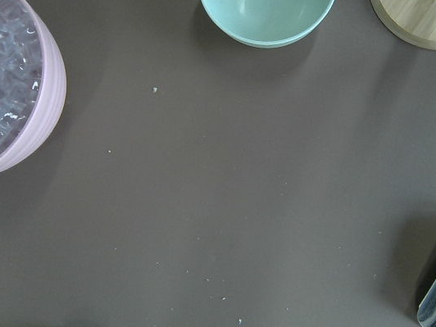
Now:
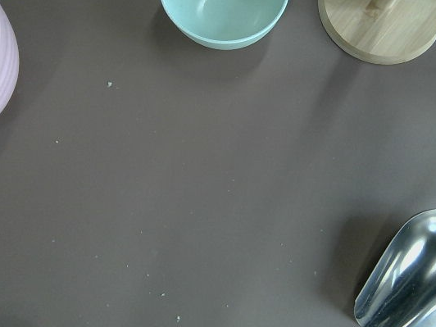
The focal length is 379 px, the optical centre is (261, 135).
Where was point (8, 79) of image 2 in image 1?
[58, 96]
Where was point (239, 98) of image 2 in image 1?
[288, 97]
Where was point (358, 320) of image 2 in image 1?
[421, 323]
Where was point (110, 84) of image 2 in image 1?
[155, 89]
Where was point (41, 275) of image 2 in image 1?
[107, 282]
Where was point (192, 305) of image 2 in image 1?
[252, 308]
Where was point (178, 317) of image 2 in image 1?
[239, 320]
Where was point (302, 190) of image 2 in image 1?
[358, 191]
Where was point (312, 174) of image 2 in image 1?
[368, 173]
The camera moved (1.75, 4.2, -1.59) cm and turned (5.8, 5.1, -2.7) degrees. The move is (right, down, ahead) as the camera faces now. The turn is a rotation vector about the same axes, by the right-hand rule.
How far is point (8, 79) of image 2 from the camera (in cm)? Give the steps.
In image 1: (58, 96)
Lens distortion: small
Corrected for the turn = (58, 96) rotated by (-5.8, -5.1, 2.7) degrees = (15, 123)
Shift in y = 123 - 79 = 44 px
Pixels from centre = 123 - 135 = -12 px
Depth = (focal length * move down - pixels from centre * move ahead) / shift = (379 * 4.2 - (-12) * (-1.59)) / 44 = (1591.8 - 19.08) / 44 = 1572.72 / 44 = 35.7 cm
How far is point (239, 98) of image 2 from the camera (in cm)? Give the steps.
In image 1: (288, 97)
Lens distortion: small
Corrected for the turn = (288, 97) rotated by (-5.8, -5.1, 2.7) degrees = (255, 136)
Shift in y = 136 - 98 = 38 px
Pixels from centre = 136 - 135 = 1 px
Depth = (focal length * move down - pixels from centre * move ahead) / shift = (379 * 4.2 - 1 * (-1.59)) / 38 = (1591.8 - (-1.59)) / 38 = 1593.39 / 38 = 41.9 cm
